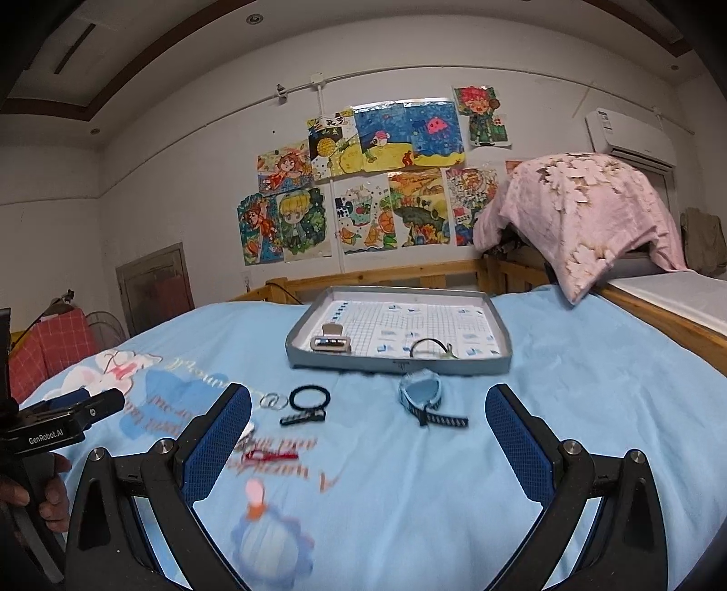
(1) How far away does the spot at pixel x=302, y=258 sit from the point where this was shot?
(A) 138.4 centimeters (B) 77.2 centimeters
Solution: A
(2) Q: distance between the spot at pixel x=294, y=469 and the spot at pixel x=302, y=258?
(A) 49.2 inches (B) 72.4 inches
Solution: A
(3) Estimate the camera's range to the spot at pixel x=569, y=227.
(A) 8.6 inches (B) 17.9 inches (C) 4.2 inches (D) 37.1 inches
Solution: B
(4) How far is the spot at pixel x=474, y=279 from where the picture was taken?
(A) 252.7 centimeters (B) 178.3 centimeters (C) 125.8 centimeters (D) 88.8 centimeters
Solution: C
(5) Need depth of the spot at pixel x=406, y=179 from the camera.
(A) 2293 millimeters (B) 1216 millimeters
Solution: B
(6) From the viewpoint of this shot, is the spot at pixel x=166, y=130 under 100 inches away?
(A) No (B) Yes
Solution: B
